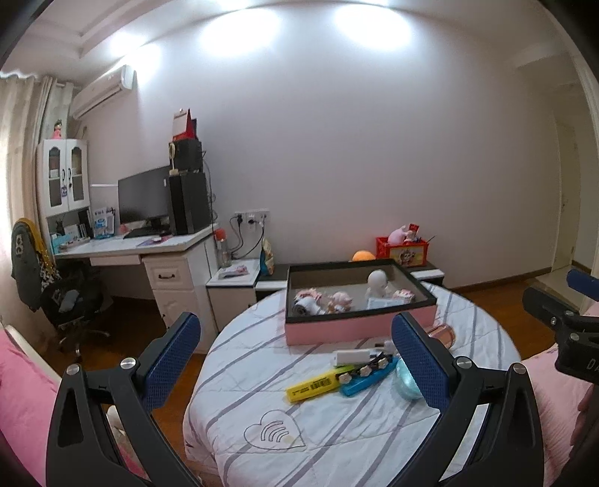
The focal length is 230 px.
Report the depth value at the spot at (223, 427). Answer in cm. Roughly 20.5 cm.
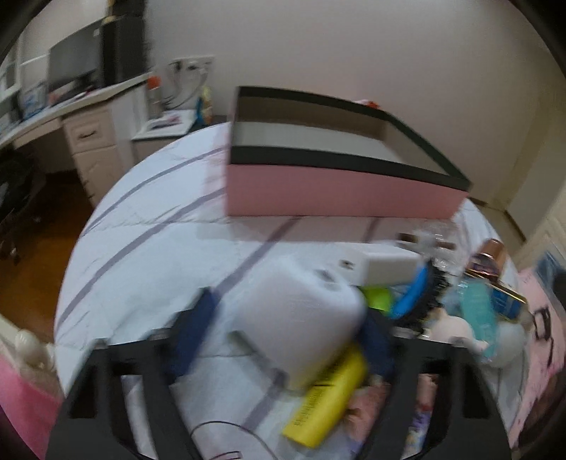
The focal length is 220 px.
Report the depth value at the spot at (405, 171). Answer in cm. Roughly 15.5 cm.
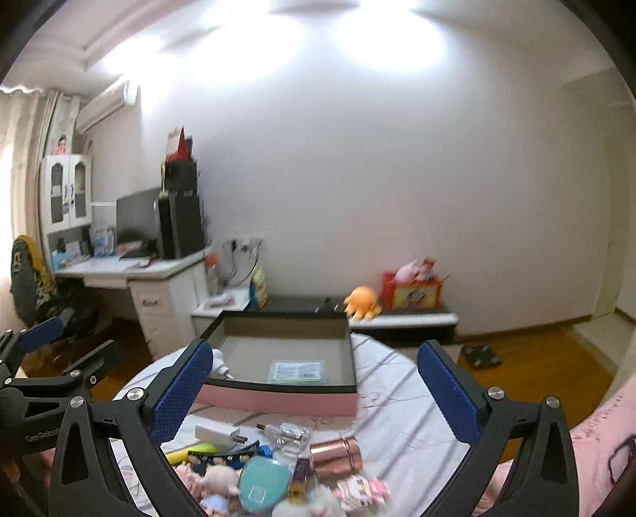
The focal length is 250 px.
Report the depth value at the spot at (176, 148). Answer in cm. Roughly 112.7 cm.
